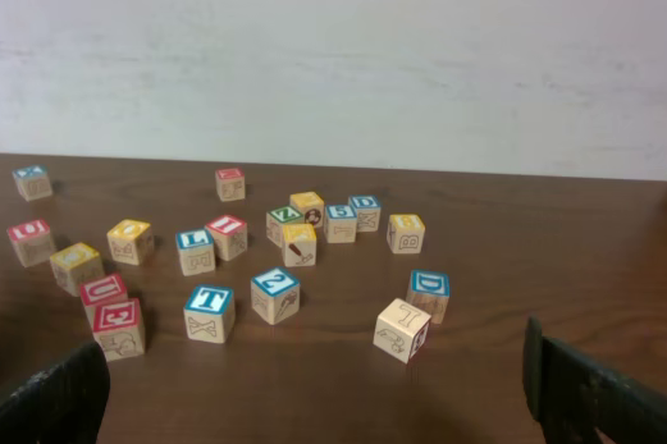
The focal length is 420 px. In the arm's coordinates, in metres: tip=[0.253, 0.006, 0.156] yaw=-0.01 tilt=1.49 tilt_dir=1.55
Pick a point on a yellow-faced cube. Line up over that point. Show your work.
Yellow-faced cube: at (406, 225)
Going straight down, the gripper lands: below the picture
Gap right in the picture ≈ 0.098 m
Gap up in the picture ≈ 0.307 m
Picture right, in the arm's axes = (cos(yaw), sin(yaw)) = (cos(-0.01), sin(-0.01)) = (1.000, -0.010)
Picture up, in the arm's axes = (-sin(yaw), cos(yaw)) = (0.010, 1.000)
Move = gap right · picture right + gap up · picture up = 0.098 · (1.000, -0.010) + 0.307 · (0.010, 1.000) = (0.101, 0.306) m
Target = tip + move = (0.253, 0.006) + (0.101, 0.306) = (0.354, 0.312) m
Length of the move = √(0.101² + 0.306²) = 0.322 m
Lined up to begin with (within 0.02 m)? 0.322 ≥ 0.02, so no
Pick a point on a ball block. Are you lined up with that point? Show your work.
Ball block: at (209, 306)
Going straight down, the gripper lands: below the picture
Gap right in the picture ≈ -0.074 m
Gap up in the picture ≈ 0.175 m
Picture right, in the arm's axes = (cos(yaw), sin(yaw)) = (cos(-0.01), sin(-0.01)) = (1.000, -0.010)
Picture up, in the arm's axes = (-sin(yaw), cos(yaw)) = (0.010, 1.000)
Move = gap right · picture right + gap up · picture up = -0.074 · (1.000, -0.010) + 0.175 · (0.010, 1.000) = (-0.072, 0.176) m
Target = tip + move = (0.253, 0.006) + (-0.072, 0.176) = (0.181, 0.182) m
Length of the move = √((-0.072)² + 0.176²) = 0.190 m
Lined up (within 0.02 m)? 0.190 ≥ 0.02, so no
